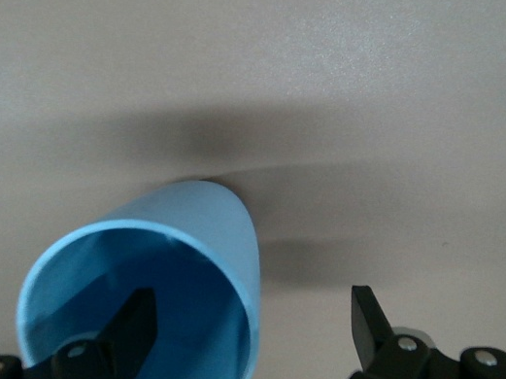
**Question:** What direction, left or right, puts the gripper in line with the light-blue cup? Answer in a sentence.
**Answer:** To line up with the light-blue cup, the gripper must shift left.

